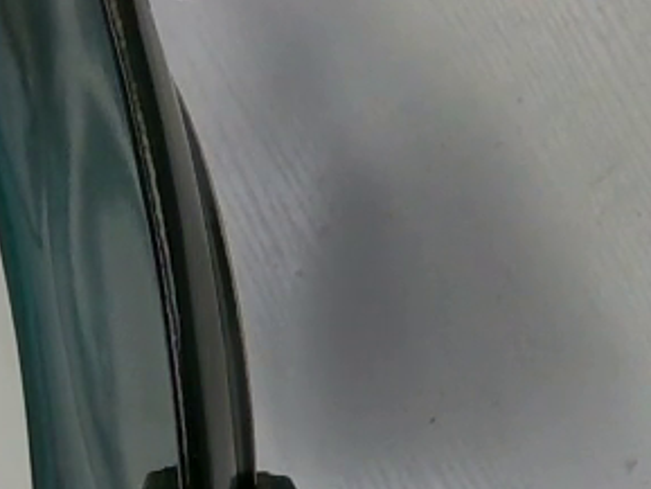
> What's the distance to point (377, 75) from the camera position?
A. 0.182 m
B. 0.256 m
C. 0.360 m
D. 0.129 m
C.
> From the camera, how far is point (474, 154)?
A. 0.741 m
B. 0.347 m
B.
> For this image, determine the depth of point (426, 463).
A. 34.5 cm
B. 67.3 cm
A.
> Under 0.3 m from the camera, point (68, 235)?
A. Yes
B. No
A.
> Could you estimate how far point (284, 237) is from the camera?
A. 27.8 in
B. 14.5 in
B.
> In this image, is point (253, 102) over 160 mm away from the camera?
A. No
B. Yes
B.
